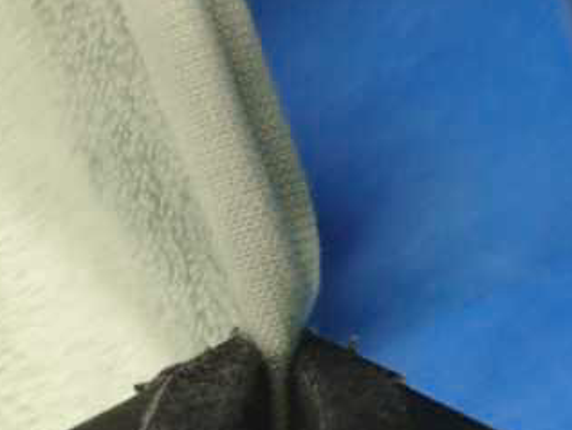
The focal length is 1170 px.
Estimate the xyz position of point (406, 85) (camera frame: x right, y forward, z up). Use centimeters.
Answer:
(2.6, 25.6, 2.8)

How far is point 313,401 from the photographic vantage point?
0.391 ft

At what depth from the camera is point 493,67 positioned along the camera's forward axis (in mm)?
257

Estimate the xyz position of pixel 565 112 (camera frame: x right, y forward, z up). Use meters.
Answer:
(0.061, 0.259, 0.022)

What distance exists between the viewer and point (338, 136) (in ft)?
0.83

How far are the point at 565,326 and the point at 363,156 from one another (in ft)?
0.20

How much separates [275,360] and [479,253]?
0.13 meters

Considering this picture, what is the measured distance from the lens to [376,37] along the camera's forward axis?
0.832 ft

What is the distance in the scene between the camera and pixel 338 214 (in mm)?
256

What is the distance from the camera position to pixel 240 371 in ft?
0.43

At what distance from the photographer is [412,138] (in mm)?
257

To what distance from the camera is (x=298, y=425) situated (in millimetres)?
131

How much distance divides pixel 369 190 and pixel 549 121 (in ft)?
0.14

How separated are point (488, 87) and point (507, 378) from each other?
0.07m

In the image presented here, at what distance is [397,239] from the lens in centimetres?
25.8

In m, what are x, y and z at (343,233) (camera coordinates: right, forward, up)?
(0.013, 0.256, -0.004)
